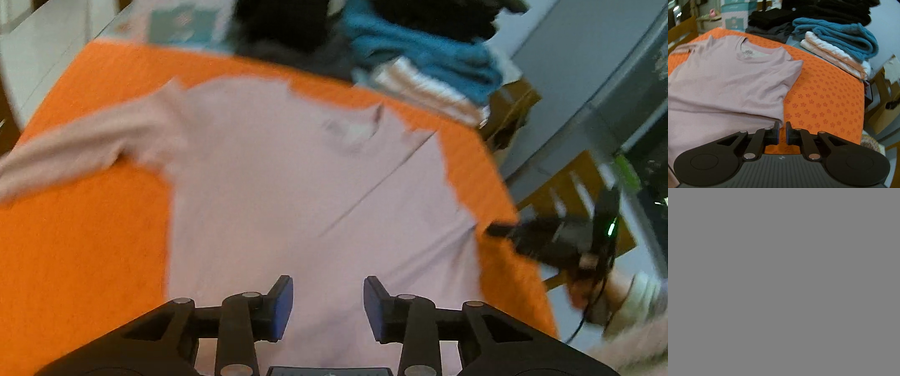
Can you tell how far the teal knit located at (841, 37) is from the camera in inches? It's about 11.6 in away.
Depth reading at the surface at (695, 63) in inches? That's 10.5 in.
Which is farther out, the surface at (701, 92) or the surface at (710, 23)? Looks like the surface at (710, 23).
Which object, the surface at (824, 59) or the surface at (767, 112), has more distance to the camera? Probably the surface at (824, 59).
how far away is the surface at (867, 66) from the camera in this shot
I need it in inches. It's 11.2 in away.
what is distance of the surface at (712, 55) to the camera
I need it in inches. Maybe 11.7 in.
